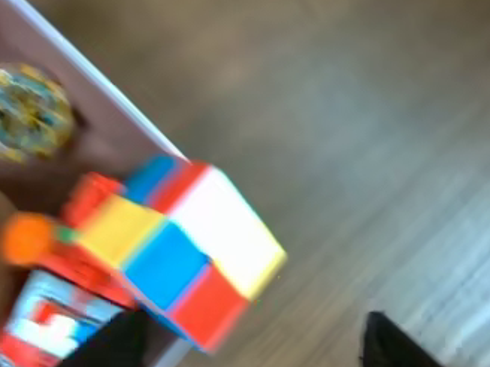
Query: What's the left-right separation from the fingertips to the round speckled disc, in inches? Answer in JSON. Use signs: + is right.
Result: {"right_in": -4.8}
Query: How far away does the round speckled disc sit from the point where this was shot, in inches? Answer in JSON.
Result: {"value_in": 9.8}
